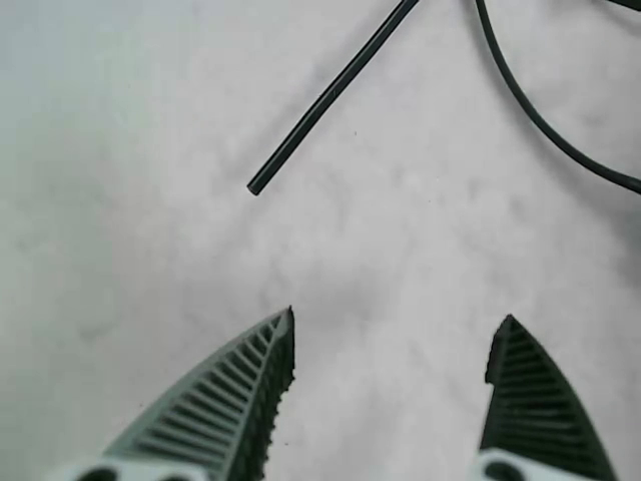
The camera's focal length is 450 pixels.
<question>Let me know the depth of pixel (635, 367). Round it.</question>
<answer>About 15 cm</answer>
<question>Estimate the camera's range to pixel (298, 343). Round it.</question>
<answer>About 16 cm</answer>
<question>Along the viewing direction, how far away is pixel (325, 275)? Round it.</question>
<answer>About 16 cm</answer>
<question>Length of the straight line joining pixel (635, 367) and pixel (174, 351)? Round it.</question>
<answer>About 15 cm</answer>
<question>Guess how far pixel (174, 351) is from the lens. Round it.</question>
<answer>About 16 cm</answer>
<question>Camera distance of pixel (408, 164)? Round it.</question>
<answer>About 16 cm</answer>
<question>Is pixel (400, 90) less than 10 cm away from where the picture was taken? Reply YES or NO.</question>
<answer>NO</answer>
